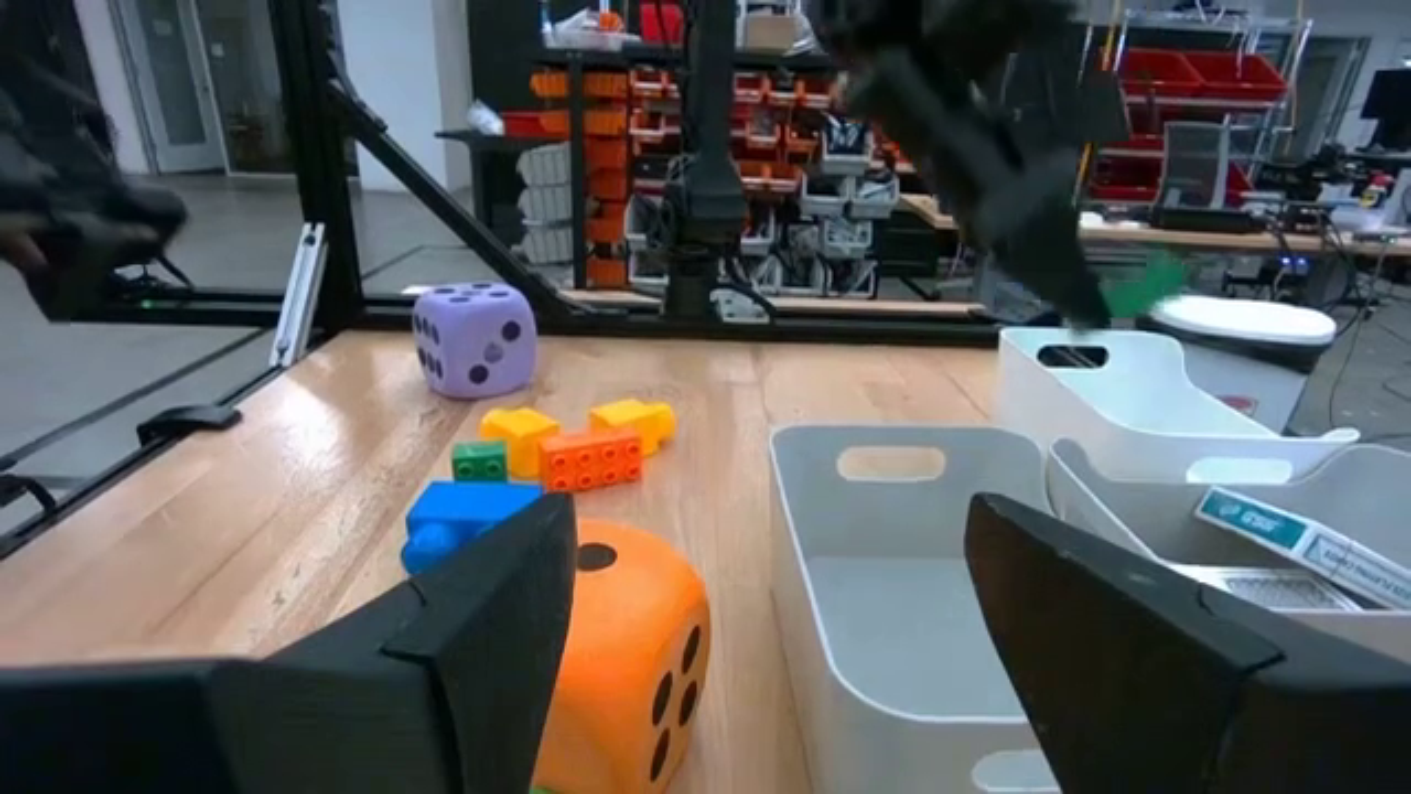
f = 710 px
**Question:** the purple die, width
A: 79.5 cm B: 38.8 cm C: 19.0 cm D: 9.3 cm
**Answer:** D

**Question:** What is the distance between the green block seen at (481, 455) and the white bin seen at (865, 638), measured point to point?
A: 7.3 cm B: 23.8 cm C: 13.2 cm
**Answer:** B

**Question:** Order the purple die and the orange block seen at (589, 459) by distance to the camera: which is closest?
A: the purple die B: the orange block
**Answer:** B

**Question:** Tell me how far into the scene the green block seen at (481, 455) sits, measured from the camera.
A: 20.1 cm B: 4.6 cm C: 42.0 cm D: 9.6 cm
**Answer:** C

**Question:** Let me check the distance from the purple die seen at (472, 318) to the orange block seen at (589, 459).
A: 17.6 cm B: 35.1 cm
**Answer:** A

